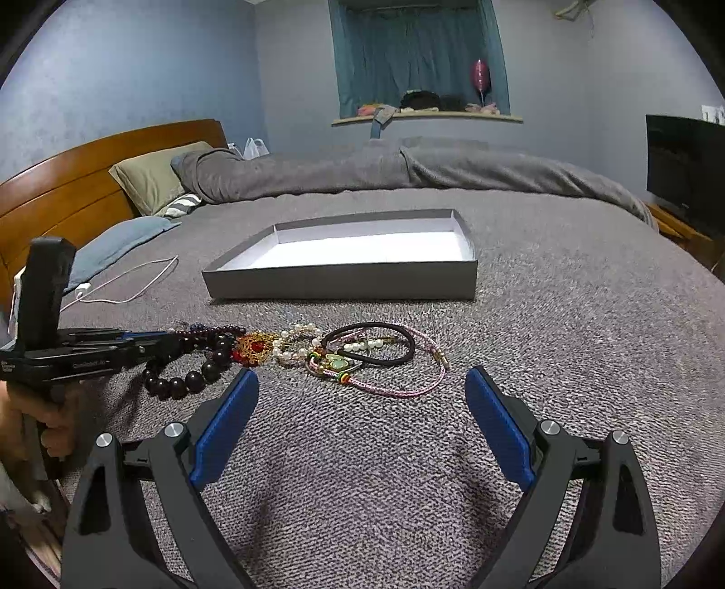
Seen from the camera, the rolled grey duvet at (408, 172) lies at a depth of 30 inches.
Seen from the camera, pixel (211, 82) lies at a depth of 56 inches.
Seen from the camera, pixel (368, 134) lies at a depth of 83 inches.
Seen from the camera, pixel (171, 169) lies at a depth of 42 inches.
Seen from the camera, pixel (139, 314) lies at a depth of 12 inches.
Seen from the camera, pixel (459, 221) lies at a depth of 14 inches.
